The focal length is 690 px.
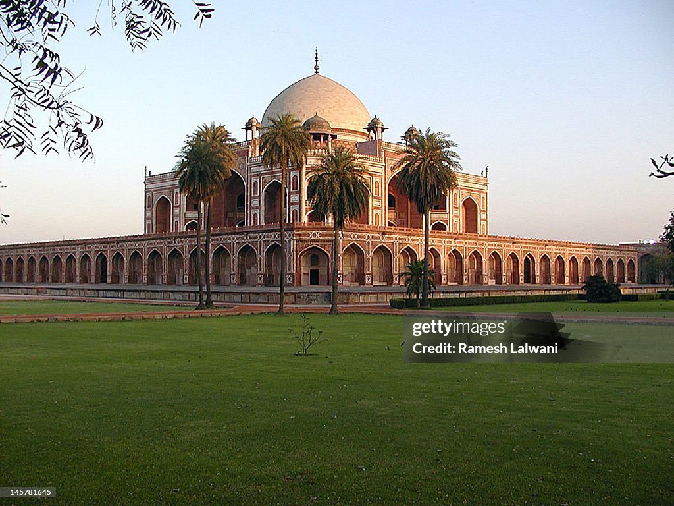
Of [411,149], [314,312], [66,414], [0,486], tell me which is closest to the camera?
[0,486]

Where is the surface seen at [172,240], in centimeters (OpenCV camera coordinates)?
(-1410, -110, 5897)

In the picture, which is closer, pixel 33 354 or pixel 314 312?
pixel 33 354

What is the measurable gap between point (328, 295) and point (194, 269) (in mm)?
22007

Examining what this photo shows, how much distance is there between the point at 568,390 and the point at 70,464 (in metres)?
6.84

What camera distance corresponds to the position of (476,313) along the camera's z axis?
2848cm

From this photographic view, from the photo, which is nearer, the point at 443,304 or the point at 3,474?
the point at 3,474

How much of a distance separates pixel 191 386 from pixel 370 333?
33.8 ft

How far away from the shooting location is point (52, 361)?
13.1m

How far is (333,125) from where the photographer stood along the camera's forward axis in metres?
63.5

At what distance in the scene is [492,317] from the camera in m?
25.9

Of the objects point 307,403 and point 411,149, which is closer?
point 307,403

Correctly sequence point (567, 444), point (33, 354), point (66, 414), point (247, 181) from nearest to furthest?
point (567, 444)
point (66, 414)
point (33, 354)
point (247, 181)

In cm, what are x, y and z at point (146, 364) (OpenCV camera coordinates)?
(-355, 207, 1287)

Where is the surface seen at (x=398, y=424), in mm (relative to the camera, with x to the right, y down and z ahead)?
(701, 1952, 7852)

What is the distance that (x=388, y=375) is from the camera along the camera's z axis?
11.4m

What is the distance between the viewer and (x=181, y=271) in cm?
5906

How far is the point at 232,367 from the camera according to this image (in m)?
12.4

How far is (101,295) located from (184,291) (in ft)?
26.5

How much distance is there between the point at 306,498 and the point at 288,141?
28428 millimetres

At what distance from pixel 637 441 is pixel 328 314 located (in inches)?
911

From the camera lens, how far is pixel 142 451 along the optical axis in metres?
6.76

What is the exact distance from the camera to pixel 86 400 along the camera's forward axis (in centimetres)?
914
